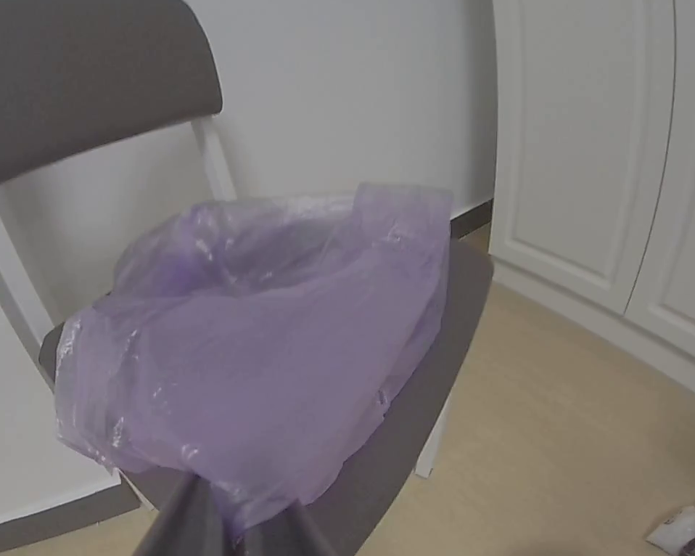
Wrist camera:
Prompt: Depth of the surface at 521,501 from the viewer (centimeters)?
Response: 60 centimeters

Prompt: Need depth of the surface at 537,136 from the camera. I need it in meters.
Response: 0.85 meters

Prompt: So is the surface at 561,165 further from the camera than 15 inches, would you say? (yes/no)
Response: yes

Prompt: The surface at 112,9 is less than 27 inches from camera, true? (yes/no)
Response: yes

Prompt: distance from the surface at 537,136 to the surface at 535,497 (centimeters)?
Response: 73 centimeters

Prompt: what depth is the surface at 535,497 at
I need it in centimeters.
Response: 60 centimeters

